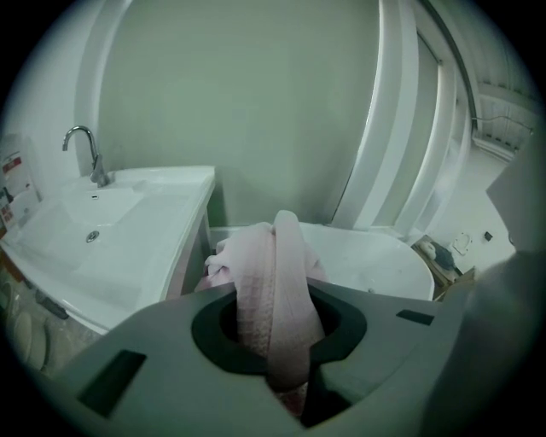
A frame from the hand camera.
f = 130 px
Q1. Find any tub and give the pixel. (Use NOT_FOUND if it's out of view.)
A1. (385, 255)

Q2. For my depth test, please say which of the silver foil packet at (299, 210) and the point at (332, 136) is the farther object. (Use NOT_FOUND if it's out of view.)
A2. NOT_FOUND

